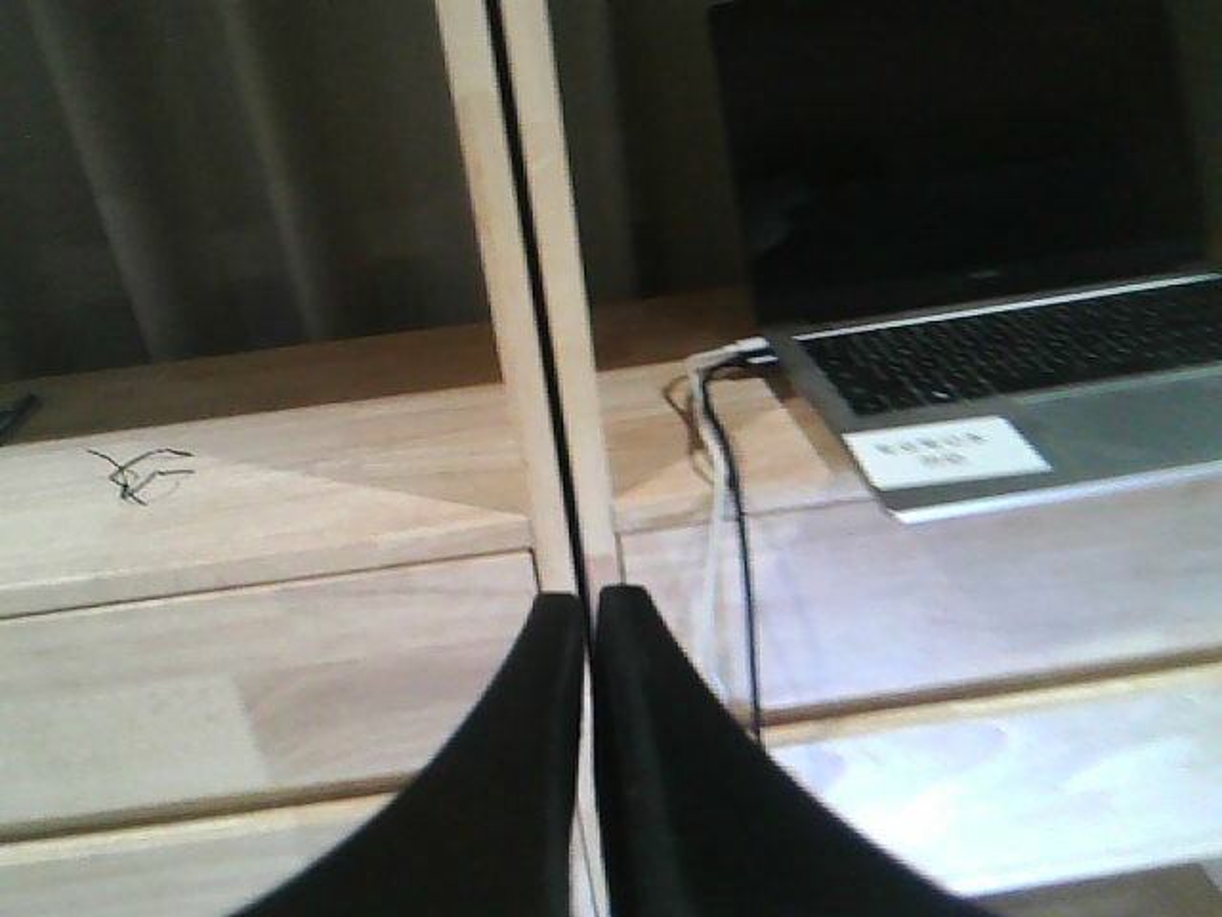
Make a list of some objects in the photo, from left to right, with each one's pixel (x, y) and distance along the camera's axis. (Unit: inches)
1. black plastic object: [484, 830], 2.6 in
2. black plastic object: [695, 820], 2.6 in
3. white cable: [703, 610], 19.9 in
4. black cable: [734, 484], 18.7 in
5. silver laptop: [974, 234], 24.8 in

